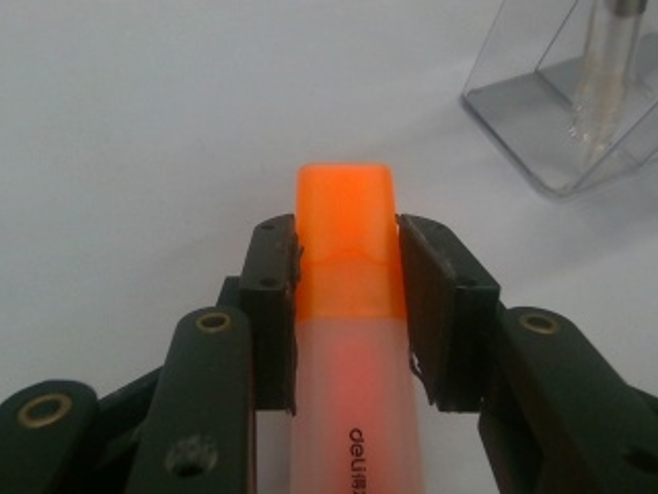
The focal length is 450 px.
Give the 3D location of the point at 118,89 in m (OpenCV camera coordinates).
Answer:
(-0.080, -0.059, 0.162)

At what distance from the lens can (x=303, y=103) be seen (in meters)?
0.170

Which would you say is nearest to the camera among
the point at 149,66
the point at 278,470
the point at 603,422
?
the point at 603,422

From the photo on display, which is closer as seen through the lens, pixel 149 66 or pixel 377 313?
pixel 377 313

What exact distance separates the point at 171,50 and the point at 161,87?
23 mm

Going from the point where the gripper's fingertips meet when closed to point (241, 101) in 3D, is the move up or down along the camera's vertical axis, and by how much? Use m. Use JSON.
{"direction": "up", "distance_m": 0.061}

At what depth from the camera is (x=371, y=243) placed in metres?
0.088

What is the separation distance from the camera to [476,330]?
0.250ft

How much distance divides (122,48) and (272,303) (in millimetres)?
155

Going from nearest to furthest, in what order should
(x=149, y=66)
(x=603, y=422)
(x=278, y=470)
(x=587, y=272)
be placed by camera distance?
(x=603, y=422) < (x=278, y=470) < (x=587, y=272) < (x=149, y=66)

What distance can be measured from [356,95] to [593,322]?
4.46 inches

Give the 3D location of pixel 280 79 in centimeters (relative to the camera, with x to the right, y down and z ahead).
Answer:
(-2.0, -6.7, 17.6)

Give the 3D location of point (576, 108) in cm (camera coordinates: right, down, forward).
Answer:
(8.4, -4.7, 15.6)

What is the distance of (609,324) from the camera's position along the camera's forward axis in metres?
0.137

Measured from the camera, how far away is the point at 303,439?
2.84 inches

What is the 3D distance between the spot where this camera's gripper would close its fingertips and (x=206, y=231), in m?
0.048

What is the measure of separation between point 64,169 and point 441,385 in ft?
0.435

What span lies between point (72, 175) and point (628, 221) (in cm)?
18.8

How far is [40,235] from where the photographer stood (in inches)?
5.02

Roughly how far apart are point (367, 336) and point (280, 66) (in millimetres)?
138

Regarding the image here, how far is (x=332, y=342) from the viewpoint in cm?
7.8

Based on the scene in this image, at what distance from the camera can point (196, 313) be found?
72 millimetres

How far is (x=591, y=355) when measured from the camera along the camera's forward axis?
0.065 m

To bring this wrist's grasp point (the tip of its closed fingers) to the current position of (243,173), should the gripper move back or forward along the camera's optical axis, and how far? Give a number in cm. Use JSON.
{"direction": "forward", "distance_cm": 3.6}

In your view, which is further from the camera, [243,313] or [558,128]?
[558,128]

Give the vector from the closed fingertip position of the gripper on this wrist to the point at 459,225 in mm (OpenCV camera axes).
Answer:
(39, -13, 36)

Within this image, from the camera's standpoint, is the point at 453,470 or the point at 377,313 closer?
the point at 377,313
